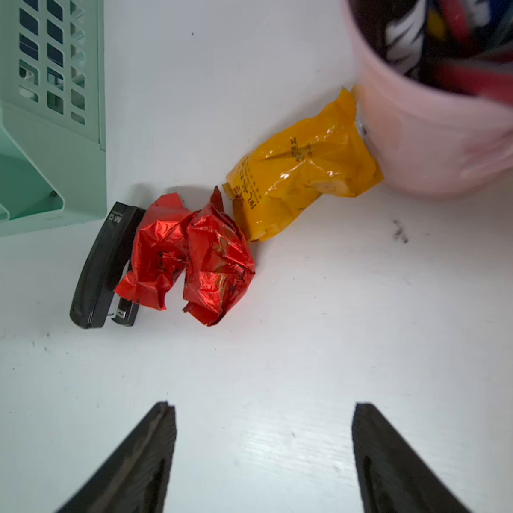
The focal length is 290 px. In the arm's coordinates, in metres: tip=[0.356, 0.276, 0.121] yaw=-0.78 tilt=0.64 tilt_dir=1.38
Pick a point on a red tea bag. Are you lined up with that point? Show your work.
Red tea bag: pixel (219, 257)
Where the gripper would land if lowered straight down: (320, 342)
Error right in the picture ≈ -0.065 m
Error up in the picture ≈ 0.056 m
Picture right, in the arm's axes = (cos(yaw), sin(yaw)) = (cos(-0.78), sin(-0.78)) = (0.711, -0.703)
Picture up, in the arm's axes = (-sin(yaw), cos(yaw)) = (0.703, 0.711)
Move = error right · picture right + error up · picture up = -0.065 · (0.711, -0.703) + 0.056 · (0.703, 0.711) = (-0.007, 0.086) m
New position = tip + move = (0.356, 0.276) + (-0.007, 0.086) = (0.349, 0.362) m
Distance to move = √((-0.007)² + 0.086²) = 0.086 m
Lined up (within 0.02 m)? 0.086 ≥ 0.02, so no
